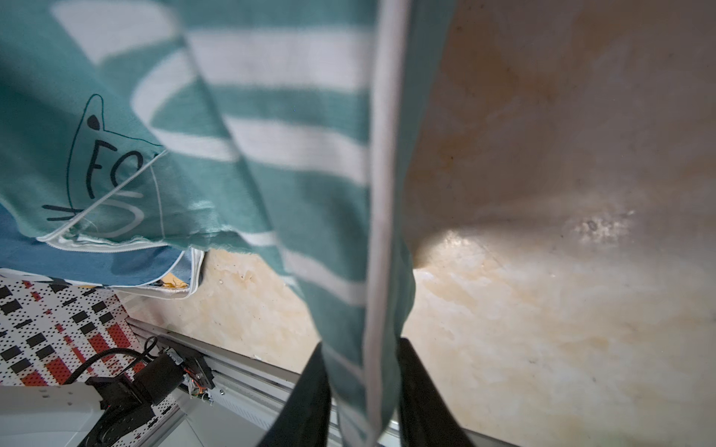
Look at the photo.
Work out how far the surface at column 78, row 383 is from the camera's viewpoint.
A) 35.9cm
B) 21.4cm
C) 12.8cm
A
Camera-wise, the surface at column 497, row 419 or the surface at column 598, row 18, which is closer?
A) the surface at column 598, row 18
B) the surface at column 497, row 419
A
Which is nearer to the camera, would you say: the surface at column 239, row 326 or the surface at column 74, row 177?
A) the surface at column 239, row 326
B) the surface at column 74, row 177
B
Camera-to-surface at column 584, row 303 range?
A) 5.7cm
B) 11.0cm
B
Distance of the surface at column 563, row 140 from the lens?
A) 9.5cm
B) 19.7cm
A
